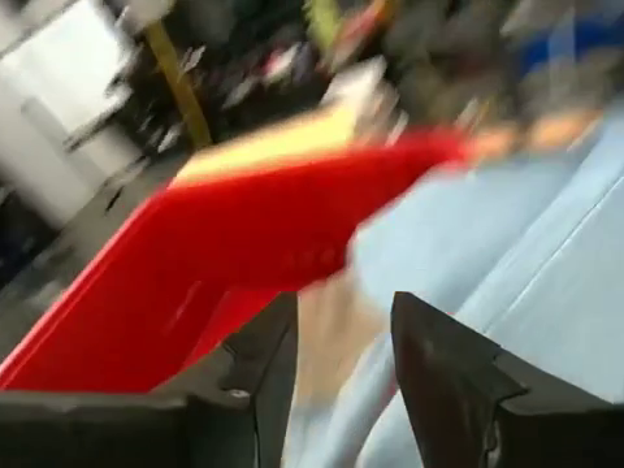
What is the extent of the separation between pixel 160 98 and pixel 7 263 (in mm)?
1816

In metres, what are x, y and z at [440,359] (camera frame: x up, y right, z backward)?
(-0.022, 0.023, -0.076)

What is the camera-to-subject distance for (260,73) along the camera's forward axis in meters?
2.192

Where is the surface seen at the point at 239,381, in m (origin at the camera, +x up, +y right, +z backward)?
(-0.022, -0.011, -0.061)

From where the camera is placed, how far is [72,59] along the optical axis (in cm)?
337.4

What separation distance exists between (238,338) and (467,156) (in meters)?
0.358

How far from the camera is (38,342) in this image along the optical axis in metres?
0.429

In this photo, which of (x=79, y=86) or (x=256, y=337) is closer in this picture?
(x=256, y=337)

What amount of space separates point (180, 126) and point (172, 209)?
1.966 meters

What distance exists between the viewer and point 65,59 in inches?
132.85

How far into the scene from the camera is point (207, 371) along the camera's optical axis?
6.4 centimetres

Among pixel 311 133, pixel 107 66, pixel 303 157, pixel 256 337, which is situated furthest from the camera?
pixel 107 66

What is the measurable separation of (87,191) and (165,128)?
7.533ft

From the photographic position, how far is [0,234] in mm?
2963

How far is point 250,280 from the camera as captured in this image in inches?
25.75

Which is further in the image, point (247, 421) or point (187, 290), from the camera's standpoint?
point (187, 290)

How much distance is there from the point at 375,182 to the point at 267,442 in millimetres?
411

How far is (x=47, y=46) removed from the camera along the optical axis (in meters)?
3.316

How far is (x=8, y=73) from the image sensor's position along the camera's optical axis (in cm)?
342.5

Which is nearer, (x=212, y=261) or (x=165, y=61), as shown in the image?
(x=212, y=261)

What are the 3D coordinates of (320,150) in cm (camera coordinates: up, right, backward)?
(18.8, 1.8, -94.9)

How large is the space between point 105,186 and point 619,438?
4.722m

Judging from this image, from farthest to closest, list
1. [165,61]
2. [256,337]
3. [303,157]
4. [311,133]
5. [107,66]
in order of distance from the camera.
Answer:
[107,66], [165,61], [311,133], [303,157], [256,337]
